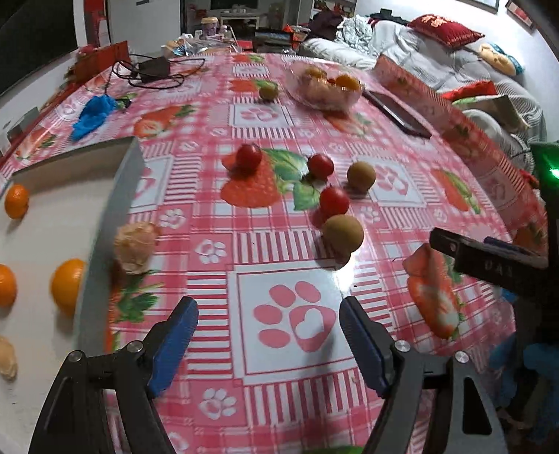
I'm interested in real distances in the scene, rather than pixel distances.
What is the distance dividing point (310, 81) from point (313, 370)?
1.022 feet

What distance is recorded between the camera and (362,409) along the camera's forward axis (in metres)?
0.09

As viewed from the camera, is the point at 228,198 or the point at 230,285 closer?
the point at 230,285

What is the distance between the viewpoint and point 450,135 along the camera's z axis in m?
0.33

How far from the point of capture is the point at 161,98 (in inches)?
11.11

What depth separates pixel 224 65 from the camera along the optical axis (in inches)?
16.36

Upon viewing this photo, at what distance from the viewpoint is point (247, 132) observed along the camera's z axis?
232mm

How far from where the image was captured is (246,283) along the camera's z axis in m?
0.13

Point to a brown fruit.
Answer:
(269, 91)

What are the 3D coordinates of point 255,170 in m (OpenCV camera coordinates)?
(-0.020, -0.049, 0.193)

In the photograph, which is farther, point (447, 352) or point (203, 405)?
point (447, 352)

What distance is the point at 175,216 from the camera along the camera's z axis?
6.06 inches

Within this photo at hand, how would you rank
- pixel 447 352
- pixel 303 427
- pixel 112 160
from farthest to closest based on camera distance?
pixel 112 160
pixel 447 352
pixel 303 427

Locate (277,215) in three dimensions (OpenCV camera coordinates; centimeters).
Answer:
(-0.1, -0.8, 16.6)

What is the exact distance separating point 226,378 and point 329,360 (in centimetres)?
5.8

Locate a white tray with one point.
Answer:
[99,225]

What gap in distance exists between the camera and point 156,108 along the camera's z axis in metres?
0.26

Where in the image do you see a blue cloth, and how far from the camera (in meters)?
(93,112), 0.236 meters

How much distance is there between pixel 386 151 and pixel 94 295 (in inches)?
12.35

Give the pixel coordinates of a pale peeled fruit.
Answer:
(1, 355)

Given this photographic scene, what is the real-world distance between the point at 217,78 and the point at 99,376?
1.458ft
